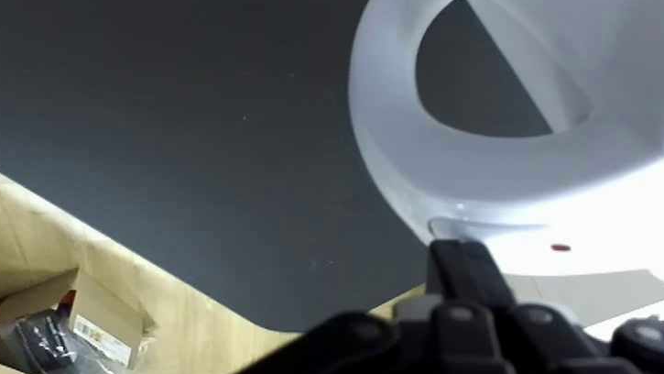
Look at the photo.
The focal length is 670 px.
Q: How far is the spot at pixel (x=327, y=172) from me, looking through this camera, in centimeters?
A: 38.0 centimeters
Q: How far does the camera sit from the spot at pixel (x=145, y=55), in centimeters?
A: 30.5 centimeters
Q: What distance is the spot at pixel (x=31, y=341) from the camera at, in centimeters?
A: 144.9 centimeters
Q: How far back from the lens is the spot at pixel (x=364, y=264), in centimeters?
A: 45.1 centimeters
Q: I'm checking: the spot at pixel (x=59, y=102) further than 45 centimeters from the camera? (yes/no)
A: no
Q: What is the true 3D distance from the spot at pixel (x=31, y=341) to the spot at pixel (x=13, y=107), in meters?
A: 1.298 meters
